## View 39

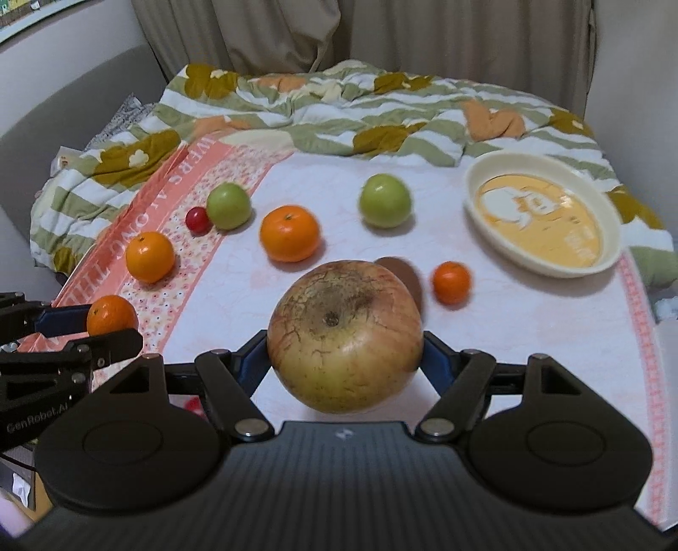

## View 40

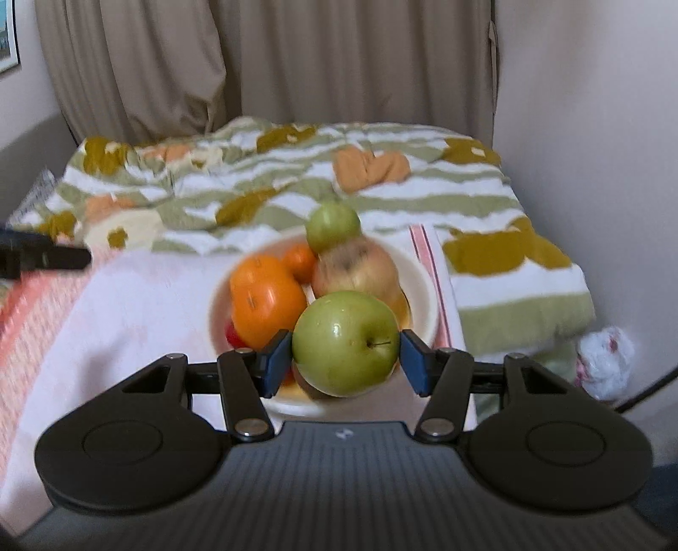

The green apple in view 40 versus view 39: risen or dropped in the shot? Dropped
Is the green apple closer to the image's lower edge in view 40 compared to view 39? Yes
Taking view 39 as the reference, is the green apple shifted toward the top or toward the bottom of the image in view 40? Toward the bottom
